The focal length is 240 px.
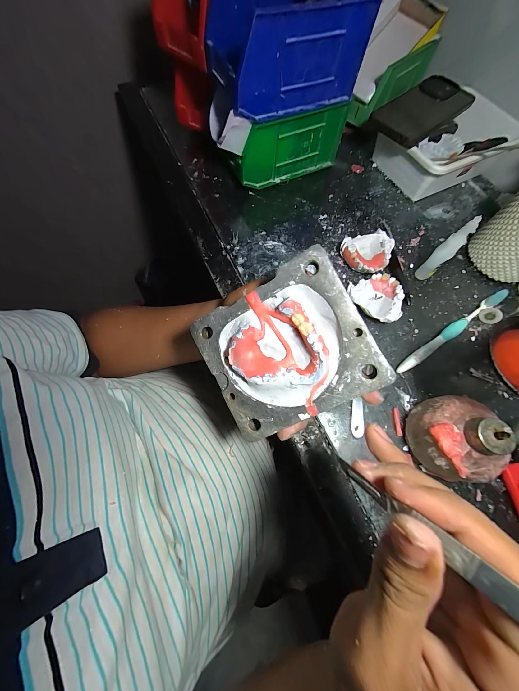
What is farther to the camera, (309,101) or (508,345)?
(309,101)

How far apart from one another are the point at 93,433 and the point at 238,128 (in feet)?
1.219

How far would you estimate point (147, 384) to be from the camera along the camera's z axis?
327 millimetres

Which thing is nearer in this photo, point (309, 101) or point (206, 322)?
point (206, 322)

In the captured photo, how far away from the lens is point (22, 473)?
6.35 inches

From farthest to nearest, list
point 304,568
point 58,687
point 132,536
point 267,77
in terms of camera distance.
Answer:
point 304,568
point 267,77
point 132,536
point 58,687

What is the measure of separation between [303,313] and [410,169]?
13.52 inches

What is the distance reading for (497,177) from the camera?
0.399 m

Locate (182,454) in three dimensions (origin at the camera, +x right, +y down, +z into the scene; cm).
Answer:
(-8.1, 11.5, 25.7)

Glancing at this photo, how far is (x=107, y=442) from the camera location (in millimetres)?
215

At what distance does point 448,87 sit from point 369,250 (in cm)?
28.9

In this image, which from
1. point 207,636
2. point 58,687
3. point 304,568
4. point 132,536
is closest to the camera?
point 58,687

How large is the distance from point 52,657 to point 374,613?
0.171 metres

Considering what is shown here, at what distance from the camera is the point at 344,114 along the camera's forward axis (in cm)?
34.2

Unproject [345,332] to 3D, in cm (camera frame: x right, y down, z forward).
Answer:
(6.4, -0.9, 18.1)

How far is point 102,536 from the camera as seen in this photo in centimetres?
18.3

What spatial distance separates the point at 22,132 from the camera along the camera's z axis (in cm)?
59.9

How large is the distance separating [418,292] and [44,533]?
1.411ft

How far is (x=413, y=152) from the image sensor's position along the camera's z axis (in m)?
0.338

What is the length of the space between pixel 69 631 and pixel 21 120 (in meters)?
0.940

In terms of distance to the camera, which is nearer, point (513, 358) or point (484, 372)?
point (513, 358)

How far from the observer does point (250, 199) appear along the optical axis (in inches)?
14.78

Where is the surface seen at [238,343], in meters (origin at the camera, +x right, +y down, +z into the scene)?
(-0.017, -0.001, 0.200)
